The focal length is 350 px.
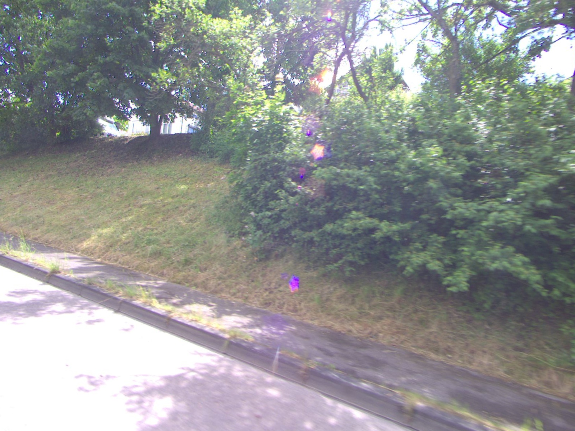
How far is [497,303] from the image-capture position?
462 cm

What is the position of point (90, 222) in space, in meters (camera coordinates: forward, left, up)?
(9.78, 5.39, -0.19)

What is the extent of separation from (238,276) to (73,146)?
22307mm

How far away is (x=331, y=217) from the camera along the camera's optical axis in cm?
658

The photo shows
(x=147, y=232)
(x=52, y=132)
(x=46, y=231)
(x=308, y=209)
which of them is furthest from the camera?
(x=52, y=132)

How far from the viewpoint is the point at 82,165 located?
1752 cm

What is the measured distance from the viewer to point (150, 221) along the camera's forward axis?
30.4 ft

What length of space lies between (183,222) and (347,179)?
4.95 m

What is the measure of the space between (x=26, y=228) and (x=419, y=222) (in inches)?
422

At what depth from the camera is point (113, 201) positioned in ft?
37.3

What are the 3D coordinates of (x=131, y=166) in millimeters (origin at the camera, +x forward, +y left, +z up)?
(16153, 7028, 2113)

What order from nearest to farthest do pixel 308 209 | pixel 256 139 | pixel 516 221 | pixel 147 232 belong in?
pixel 516 221 → pixel 308 209 → pixel 256 139 → pixel 147 232

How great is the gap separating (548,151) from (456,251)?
1.80 m

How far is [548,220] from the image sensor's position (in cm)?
447

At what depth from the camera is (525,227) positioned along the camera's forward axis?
4251mm

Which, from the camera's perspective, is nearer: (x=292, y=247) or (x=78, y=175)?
(x=292, y=247)

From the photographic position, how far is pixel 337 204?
6057 millimetres

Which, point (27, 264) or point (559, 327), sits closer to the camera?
point (559, 327)

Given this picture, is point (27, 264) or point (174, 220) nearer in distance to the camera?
point (27, 264)

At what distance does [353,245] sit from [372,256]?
49cm

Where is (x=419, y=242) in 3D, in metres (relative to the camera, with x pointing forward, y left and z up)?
(5.10, -1.91, -0.37)

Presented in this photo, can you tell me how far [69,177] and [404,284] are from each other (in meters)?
15.5

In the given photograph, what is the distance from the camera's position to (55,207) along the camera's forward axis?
461 inches
